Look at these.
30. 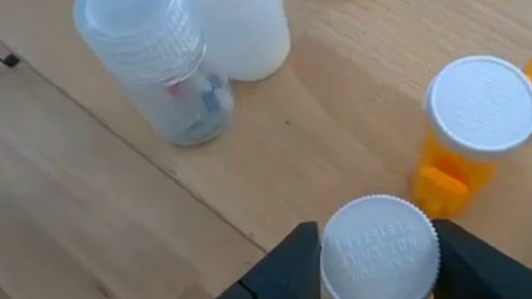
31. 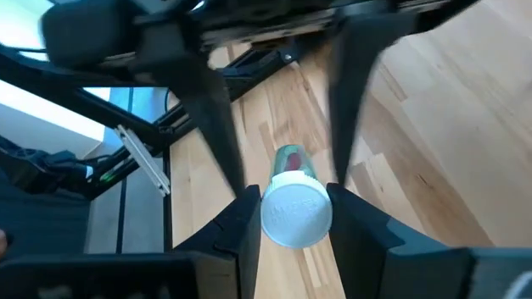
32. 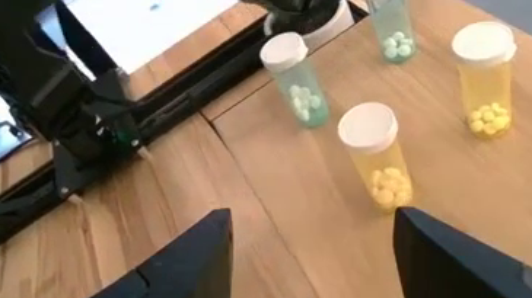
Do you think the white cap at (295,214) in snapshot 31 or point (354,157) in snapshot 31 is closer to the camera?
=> The white cap at (295,214) in snapshot 31.
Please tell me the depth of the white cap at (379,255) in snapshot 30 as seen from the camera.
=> 9.1cm.
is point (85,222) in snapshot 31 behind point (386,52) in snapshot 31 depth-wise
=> Yes.
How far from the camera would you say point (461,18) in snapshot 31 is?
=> 32.2cm.
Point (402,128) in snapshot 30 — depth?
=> 17.3cm.
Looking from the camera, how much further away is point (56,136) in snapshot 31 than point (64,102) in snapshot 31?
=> 202.2cm.
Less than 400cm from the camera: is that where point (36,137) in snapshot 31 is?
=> Yes.
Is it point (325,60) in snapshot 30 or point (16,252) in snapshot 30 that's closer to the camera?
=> Point (325,60) in snapshot 30.
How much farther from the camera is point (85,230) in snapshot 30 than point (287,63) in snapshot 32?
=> 6.3cm.
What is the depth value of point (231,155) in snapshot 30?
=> 17.9cm.
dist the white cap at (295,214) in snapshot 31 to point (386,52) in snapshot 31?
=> 34.4cm.
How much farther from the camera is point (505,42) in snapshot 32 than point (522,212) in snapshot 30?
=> 5.9cm.
